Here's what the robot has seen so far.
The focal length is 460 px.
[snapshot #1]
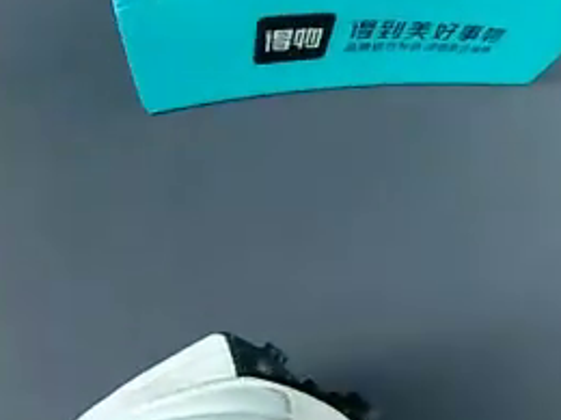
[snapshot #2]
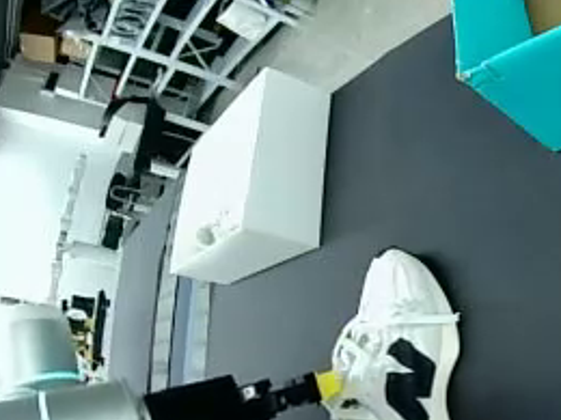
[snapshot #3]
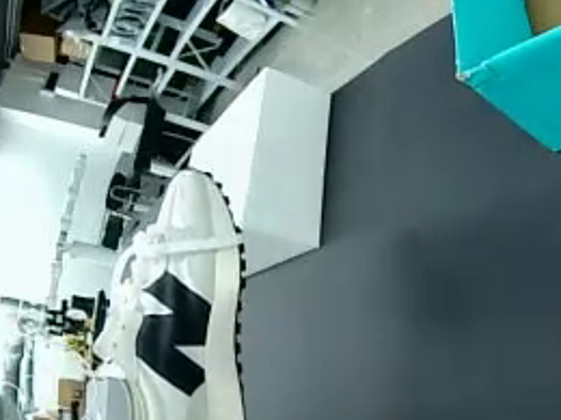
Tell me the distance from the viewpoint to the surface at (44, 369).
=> Around 3863 millimeters
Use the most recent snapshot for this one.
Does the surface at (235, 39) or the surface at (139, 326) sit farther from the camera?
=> The surface at (235, 39)
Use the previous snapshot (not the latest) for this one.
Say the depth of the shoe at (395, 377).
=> Around 405 millimeters
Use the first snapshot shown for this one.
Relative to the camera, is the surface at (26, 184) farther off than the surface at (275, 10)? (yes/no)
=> Yes
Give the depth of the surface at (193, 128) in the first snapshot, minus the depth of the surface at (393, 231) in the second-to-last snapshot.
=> -194 millimeters
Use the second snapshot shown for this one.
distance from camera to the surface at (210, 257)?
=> Around 828 millimeters
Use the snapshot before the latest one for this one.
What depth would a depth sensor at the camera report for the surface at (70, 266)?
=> Around 4162 millimeters
